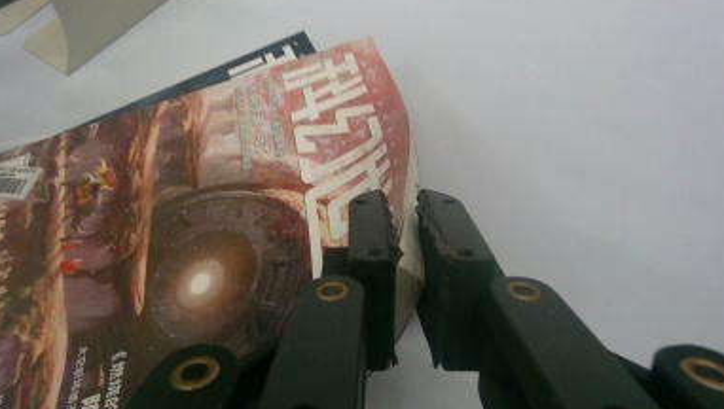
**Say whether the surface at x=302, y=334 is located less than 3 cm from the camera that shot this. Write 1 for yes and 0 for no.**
0

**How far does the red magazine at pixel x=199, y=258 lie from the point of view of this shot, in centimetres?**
18.2

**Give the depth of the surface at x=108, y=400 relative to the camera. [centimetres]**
15.5

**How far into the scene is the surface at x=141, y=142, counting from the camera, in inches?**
8.9

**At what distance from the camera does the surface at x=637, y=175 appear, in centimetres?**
20.5

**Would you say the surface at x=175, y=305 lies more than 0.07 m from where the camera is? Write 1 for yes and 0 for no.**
1

